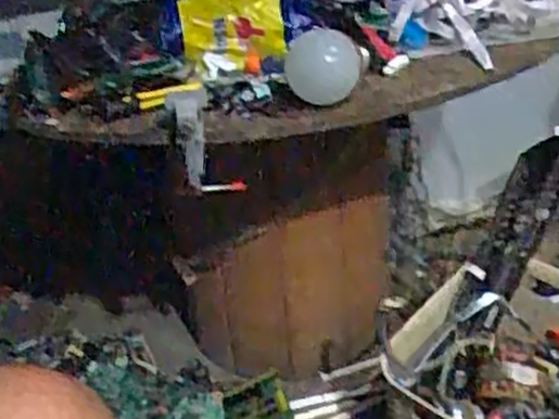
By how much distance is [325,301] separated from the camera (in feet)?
3.368

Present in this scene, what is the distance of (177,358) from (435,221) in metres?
0.487

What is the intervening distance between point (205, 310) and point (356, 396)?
0.227 meters

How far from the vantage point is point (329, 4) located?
76.8 centimetres

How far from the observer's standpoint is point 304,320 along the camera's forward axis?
3.409 ft

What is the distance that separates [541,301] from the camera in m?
1.049

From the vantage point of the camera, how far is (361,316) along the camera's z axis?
1049 millimetres

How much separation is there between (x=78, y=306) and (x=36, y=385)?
2.799 feet

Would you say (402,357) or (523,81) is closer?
(402,357)

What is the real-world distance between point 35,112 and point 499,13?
1.530ft

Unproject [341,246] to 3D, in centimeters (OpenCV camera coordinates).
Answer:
(7.5, 4.5, 99.3)

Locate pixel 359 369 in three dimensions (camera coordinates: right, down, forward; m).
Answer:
(0.105, 0.209, 1.082)

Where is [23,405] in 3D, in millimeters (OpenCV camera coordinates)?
(-135, 103, 432)

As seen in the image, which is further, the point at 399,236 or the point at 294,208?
the point at 399,236

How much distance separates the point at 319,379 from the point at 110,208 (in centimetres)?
35.7

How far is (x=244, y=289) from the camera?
103.1 cm

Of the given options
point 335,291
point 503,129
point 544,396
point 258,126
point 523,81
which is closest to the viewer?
point 258,126

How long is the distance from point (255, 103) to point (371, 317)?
44.4cm

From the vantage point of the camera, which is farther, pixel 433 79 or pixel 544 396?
pixel 544 396

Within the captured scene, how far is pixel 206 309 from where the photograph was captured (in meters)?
1.096

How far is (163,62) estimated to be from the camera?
75.9 cm

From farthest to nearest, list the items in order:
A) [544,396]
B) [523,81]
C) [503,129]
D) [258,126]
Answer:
1. [503,129]
2. [523,81]
3. [544,396]
4. [258,126]

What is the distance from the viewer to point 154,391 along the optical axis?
37.84 inches
